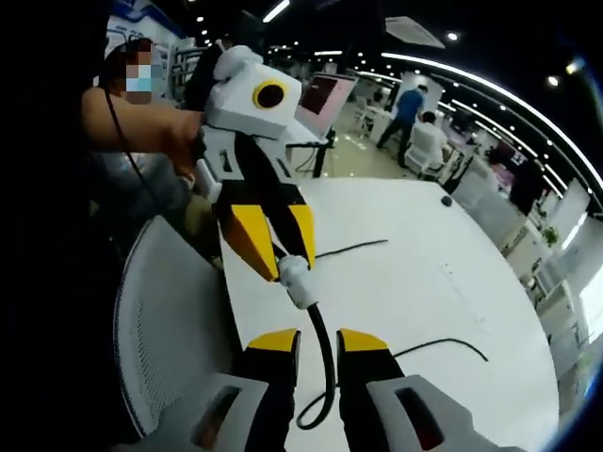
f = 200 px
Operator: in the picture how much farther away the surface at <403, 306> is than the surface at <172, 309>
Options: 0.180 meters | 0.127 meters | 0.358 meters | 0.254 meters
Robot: 0.180 meters
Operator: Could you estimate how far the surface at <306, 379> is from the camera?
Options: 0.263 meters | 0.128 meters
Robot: 0.263 meters
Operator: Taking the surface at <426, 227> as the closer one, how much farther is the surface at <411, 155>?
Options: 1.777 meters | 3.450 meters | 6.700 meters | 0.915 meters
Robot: 1.777 meters
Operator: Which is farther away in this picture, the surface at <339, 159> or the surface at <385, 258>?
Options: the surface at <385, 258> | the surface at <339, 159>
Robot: the surface at <339, 159>
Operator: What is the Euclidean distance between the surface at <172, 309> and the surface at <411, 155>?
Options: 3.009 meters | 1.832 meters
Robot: 3.009 meters
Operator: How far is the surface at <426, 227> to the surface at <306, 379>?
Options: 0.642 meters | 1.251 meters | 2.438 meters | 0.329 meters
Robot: 0.642 meters
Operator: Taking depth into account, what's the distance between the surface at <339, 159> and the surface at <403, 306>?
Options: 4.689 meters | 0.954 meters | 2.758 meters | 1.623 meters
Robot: 2.758 meters
